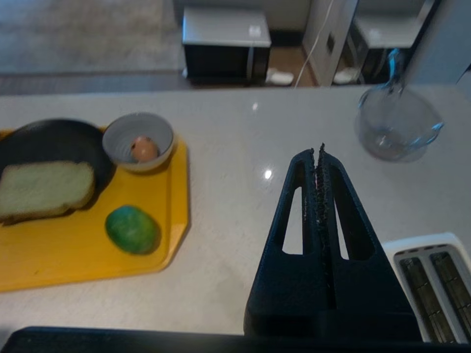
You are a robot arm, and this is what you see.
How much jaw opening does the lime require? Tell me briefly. 82mm
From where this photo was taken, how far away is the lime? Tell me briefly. 455mm.
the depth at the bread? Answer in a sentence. I'd estimate 499mm.
